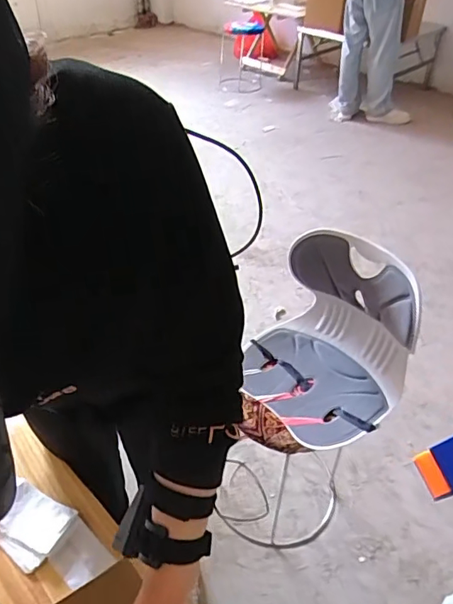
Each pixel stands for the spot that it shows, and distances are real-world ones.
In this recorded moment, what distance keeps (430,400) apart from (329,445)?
81.8 centimetres

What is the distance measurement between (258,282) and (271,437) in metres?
1.19

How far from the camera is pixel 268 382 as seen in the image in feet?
3.83

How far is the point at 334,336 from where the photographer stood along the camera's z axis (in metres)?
1.25

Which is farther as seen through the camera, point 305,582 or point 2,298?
point 305,582

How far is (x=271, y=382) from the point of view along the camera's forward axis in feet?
3.83

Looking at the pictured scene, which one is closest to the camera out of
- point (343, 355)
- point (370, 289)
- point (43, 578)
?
point (43, 578)

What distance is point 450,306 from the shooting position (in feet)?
6.70

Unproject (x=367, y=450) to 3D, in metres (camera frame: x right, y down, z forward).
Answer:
(0.419, 0.445, 1.513)

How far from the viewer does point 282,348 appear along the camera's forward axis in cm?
123.7

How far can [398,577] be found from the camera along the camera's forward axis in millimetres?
1251

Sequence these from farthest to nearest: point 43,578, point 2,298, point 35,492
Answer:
point 35,492 → point 43,578 → point 2,298

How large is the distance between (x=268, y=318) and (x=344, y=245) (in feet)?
3.19

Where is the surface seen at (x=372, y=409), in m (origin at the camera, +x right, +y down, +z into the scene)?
(0.313, 0.231, 1.089)

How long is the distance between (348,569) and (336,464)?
0.28 m

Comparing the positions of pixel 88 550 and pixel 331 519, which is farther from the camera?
pixel 331 519

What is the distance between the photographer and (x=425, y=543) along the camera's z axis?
131.2 cm

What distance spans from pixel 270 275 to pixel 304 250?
1118mm

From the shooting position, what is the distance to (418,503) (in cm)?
139.5

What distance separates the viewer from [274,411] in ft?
3.62

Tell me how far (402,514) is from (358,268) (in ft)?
2.39

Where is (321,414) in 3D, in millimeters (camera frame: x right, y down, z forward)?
(206, 245, 1093)

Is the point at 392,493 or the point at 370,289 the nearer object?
the point at 370,289
